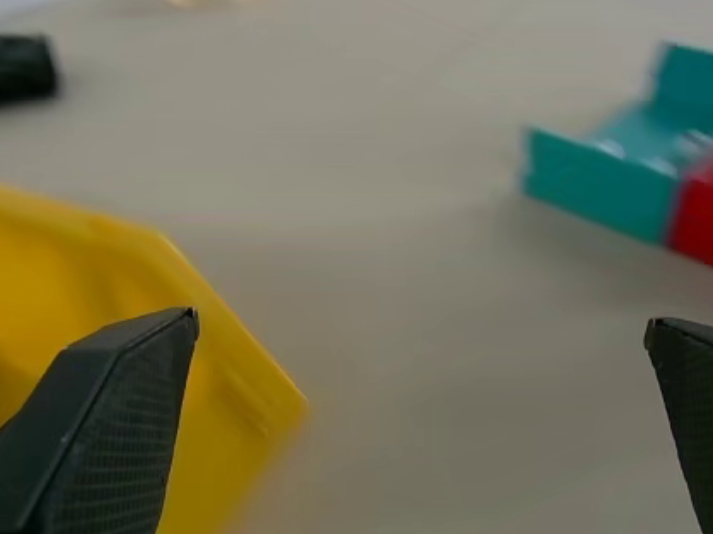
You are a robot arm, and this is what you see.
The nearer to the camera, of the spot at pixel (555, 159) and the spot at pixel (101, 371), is the spot at pixel (101, 371).
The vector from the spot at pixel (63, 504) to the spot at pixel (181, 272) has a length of 0.13 m.
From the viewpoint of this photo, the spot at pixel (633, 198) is 0.30 m away.
